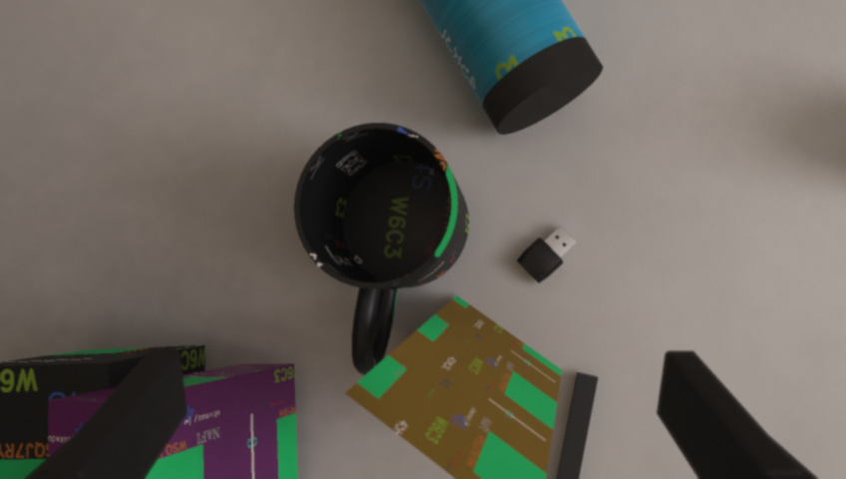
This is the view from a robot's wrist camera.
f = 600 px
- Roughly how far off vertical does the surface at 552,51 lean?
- Roughly 77 deg
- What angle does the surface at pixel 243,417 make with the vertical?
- Roughly 16 deg
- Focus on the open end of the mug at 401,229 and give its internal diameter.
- Roughly 2.7 in
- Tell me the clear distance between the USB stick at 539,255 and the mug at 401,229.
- Roughly 1.1 in
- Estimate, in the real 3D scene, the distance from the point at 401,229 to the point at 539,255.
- Roughly 2.9 in
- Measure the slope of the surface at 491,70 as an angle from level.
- Roughly 43 deg
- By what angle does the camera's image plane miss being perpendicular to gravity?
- Roughly 10 deg
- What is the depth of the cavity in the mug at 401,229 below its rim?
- Roughly 2.6 in
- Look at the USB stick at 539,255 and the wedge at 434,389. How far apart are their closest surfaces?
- Roughly 1.2 in
